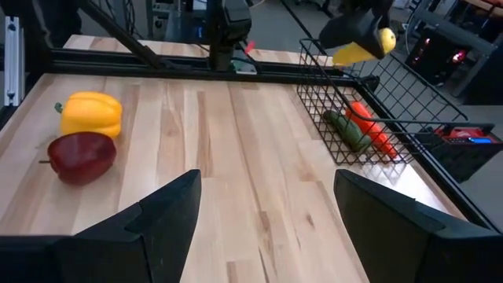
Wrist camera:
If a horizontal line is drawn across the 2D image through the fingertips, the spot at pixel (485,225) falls below it.
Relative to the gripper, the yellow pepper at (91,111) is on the left.
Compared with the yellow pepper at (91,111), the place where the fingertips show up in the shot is lower.
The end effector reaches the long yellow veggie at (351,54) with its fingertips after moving 6 inches to the right, 2 inches up and 14 inches forward.
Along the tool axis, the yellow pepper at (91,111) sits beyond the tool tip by 10 inches.
